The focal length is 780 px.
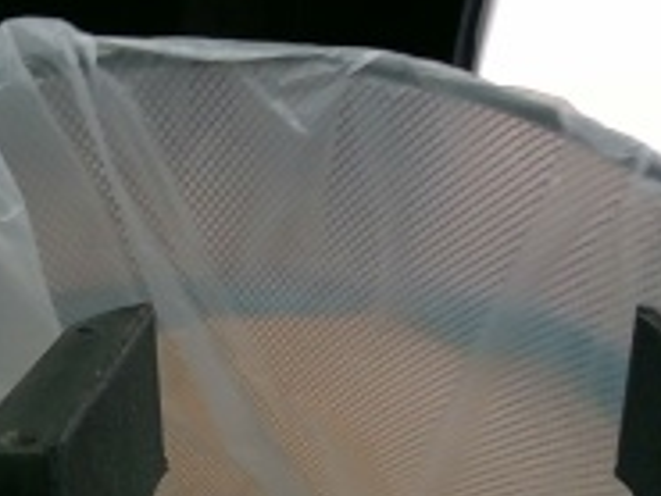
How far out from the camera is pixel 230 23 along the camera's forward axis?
1.470 m

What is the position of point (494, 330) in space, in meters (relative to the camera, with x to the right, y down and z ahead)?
(0.057, 0.029, 0.271)

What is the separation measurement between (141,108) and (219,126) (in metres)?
0.026

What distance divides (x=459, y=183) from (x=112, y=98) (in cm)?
11.6

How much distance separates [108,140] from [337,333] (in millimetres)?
107

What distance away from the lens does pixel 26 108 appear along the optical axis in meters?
0.230

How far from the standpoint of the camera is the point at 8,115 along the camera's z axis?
22.5 centimetres

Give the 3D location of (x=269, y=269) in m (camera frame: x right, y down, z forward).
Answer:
(-0.022, 0.008, 0.285)

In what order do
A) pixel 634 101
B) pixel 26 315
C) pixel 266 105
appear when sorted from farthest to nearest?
pixel 634 101, pixel 266 105, pixel 26 315

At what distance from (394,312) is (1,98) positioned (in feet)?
0.484

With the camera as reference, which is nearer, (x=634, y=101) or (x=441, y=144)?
(x=441, y=144)

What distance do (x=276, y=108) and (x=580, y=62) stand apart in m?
1.555

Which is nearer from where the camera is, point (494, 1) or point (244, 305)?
point (244, 305)

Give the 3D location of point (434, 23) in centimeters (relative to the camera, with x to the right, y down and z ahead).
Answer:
(22.8, -49.4, 176.3)

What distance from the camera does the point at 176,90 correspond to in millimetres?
258

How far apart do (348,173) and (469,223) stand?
0.045 metres

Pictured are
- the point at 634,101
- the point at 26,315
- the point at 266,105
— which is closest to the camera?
the point at 26,315

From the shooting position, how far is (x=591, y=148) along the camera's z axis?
0.242m

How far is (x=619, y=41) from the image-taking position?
1.609 meters

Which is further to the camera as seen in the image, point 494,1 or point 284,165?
point 494,1

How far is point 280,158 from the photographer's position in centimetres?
27.0

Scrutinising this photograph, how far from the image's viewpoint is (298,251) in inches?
11.14

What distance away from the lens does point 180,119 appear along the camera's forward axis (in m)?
0.260
